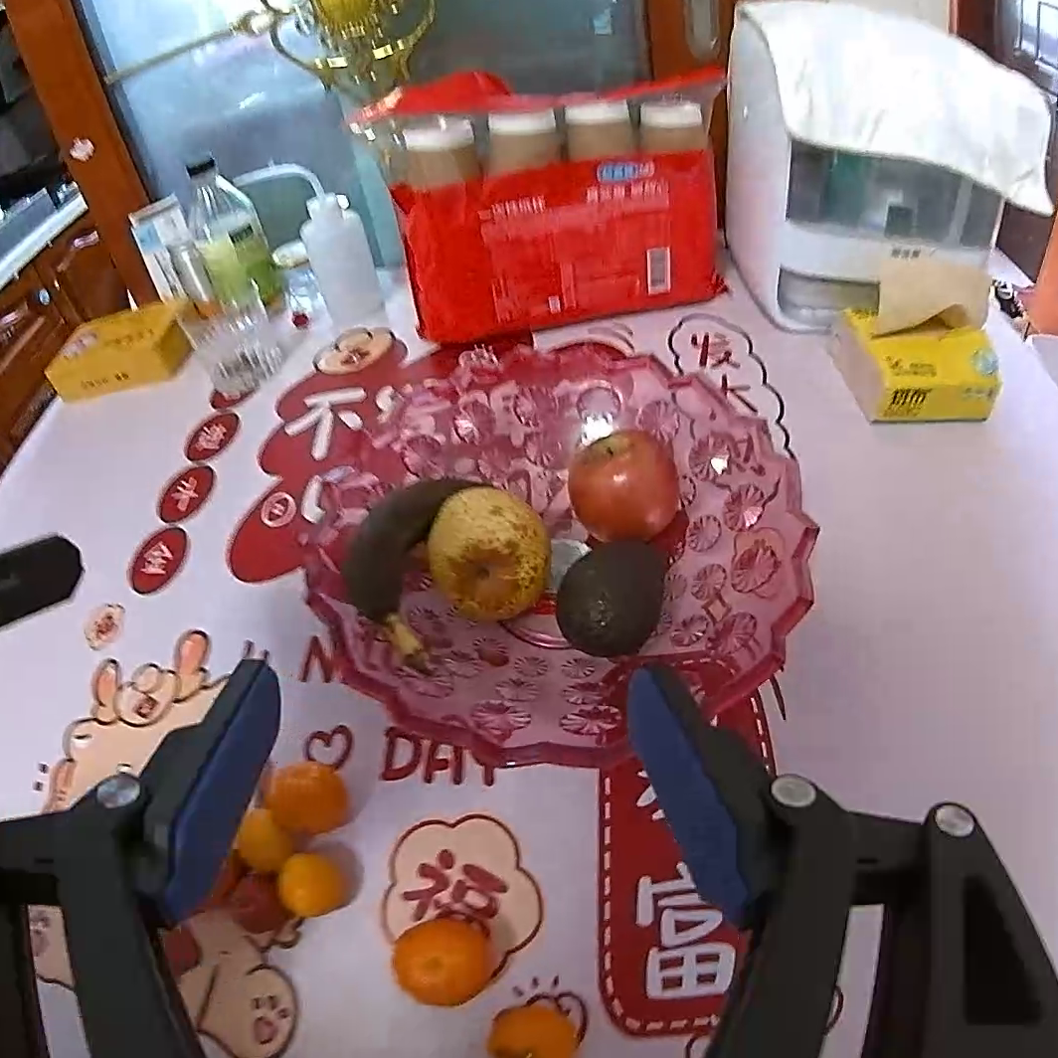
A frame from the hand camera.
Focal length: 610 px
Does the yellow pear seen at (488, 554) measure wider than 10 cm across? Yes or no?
no

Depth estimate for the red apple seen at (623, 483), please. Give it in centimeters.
about 33.0 cm

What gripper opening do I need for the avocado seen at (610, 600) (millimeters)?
about 55 mm

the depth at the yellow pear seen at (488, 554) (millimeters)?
about 309 mm

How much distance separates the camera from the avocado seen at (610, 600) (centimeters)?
about 29.2 cm

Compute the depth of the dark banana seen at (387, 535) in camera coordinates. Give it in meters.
about 0.328 m

